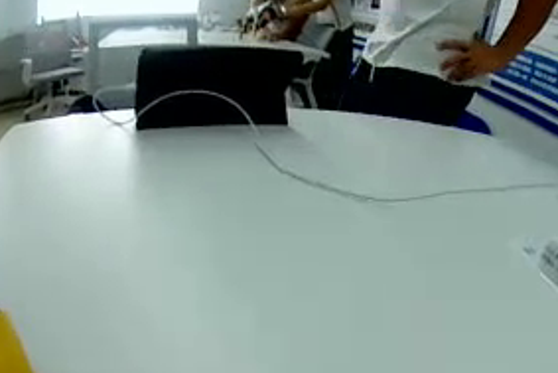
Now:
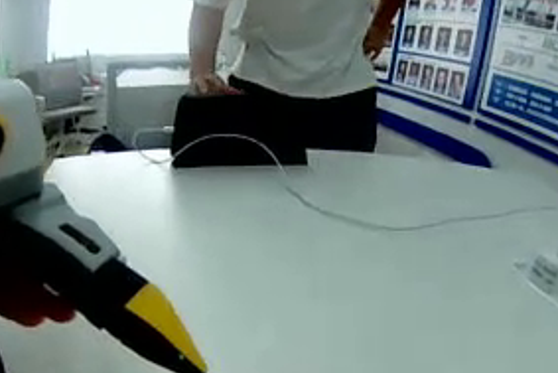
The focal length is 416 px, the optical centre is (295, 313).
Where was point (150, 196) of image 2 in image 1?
[112, 160]
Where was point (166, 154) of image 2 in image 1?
[130, 115]
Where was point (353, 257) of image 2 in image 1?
[329, 235]
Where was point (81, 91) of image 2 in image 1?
[71, 53]
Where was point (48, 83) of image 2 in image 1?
[36, 47]
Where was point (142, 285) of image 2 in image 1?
out of view
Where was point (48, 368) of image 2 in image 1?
out of view
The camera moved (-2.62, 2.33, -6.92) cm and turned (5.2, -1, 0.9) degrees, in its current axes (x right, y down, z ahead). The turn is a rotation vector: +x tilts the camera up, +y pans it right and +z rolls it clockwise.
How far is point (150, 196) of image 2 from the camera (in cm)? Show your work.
In image 1: (112, 160)
Lens distortion: too large to triangulate
Depth ≈ 50.6 cm
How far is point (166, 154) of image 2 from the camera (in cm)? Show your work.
In image 1: (130, 115)
Lens distortion: too large to triangulate
Depth ≈ 66.9 cm
